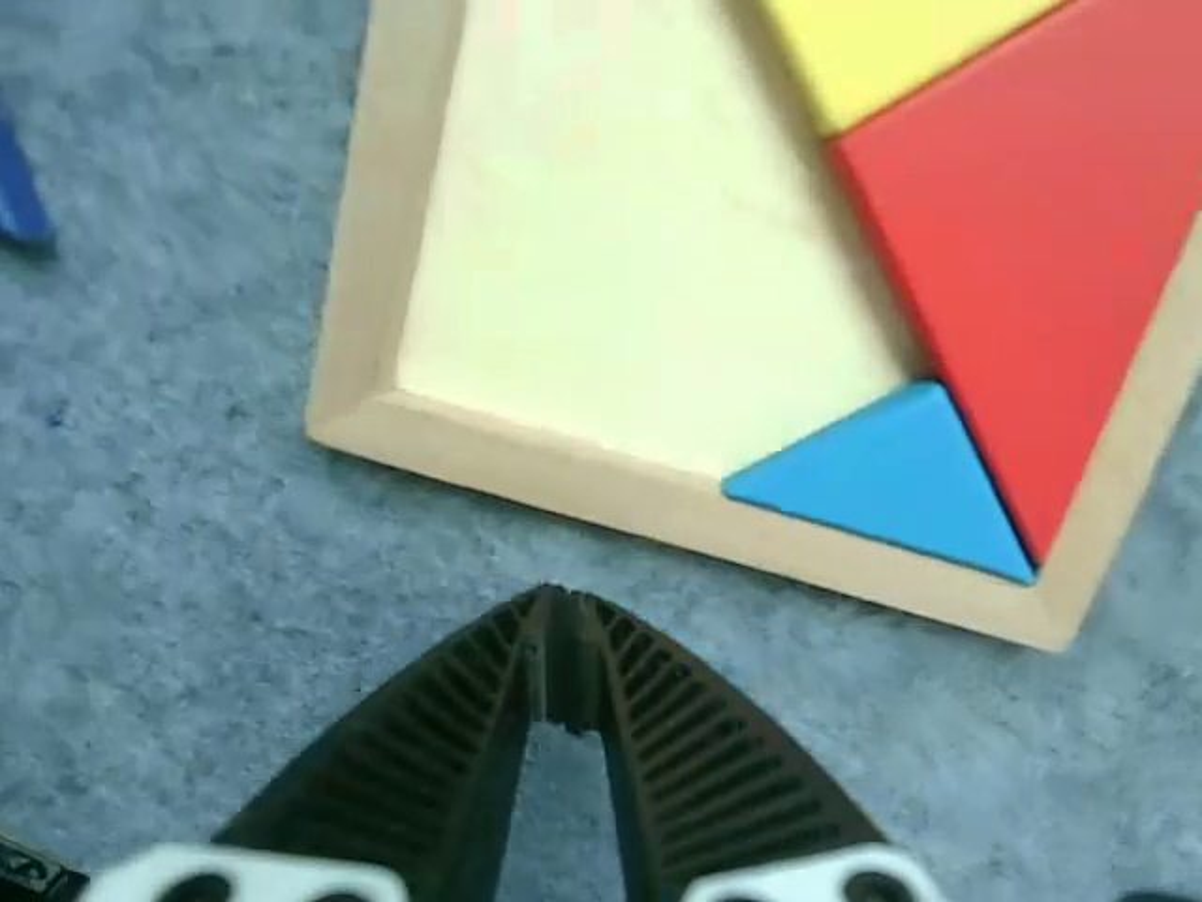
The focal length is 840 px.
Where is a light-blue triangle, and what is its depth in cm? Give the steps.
Pixel: (894, 474)
Opposite edges: (876, 538), (921, 383)
Apparent span = √((921 - 876)² + (538 - 383)²) = 161 px
True span ≈ 2.5 cm
Distance from the camera = focal length × true span / apparent span = 840 × 2.5 / 161 = 13.0 cm
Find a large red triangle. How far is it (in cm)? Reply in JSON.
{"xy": [1028, 192], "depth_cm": 11.6}
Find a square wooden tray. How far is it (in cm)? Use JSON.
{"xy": [369, 412], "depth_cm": 13.4}
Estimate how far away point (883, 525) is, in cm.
13.4
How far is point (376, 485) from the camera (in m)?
0.140
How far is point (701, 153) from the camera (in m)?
0.122
